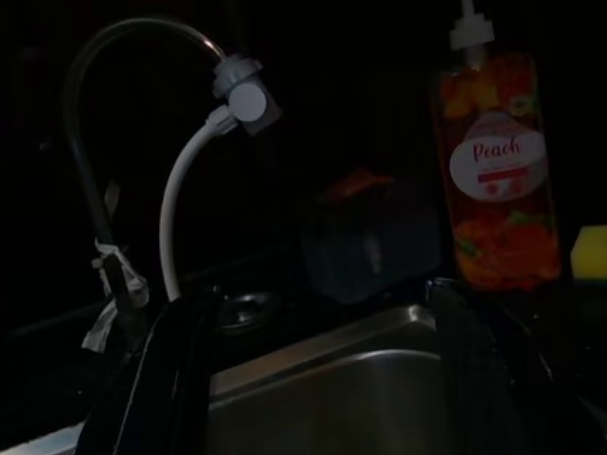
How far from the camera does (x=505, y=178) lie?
1.528 feet

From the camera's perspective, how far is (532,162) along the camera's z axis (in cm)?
46.1

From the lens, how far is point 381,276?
561mm

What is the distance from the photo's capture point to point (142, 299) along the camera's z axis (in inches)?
18.87

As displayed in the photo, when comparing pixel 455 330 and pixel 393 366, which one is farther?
pixel 393 366

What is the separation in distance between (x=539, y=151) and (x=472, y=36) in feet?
0.347

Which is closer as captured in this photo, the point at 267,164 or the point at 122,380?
the point at 122,380

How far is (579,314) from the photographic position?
0.444m

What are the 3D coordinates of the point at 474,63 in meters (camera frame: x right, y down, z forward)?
(0.135, -0.131, 0.459)

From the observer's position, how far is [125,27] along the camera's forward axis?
0.438m

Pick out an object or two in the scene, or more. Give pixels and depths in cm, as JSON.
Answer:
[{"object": "tap", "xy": [73, 100], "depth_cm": 46.1}]

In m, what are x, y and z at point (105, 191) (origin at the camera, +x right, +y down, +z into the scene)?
(-0.179, -0.033, 0.508)

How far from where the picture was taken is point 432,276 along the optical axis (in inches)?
22.60

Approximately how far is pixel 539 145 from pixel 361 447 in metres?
0.302

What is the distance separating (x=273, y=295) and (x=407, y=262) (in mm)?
136

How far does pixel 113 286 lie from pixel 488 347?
0.430 m

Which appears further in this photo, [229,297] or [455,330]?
[229,297]

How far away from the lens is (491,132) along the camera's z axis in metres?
0.458
